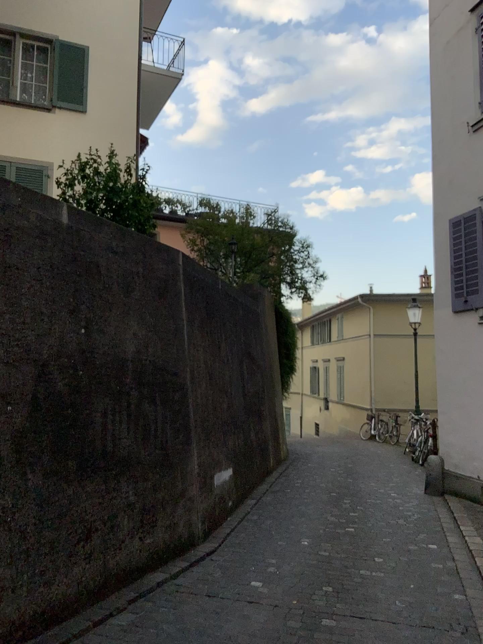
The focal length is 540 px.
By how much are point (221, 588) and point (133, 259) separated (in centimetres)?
262

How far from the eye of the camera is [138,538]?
13.5 ft

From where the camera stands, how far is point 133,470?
417 centimetres

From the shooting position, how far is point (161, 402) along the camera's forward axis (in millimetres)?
4660

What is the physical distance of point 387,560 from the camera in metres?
4.61

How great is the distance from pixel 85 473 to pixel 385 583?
2.40 metres

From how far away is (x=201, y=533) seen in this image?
4980mm

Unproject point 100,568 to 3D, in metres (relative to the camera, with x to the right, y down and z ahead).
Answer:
(-0.96, 1.68, 3.64)

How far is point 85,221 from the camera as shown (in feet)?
13.1

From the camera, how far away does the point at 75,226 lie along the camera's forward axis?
3.85 metres

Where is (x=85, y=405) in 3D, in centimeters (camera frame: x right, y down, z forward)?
(-108, 58, 371)

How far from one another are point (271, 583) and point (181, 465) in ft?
4.28

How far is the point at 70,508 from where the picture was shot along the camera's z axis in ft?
11.3

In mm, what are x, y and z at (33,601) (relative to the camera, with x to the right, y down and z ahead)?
(-1182, 1583, 3043)

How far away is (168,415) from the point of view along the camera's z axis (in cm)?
476
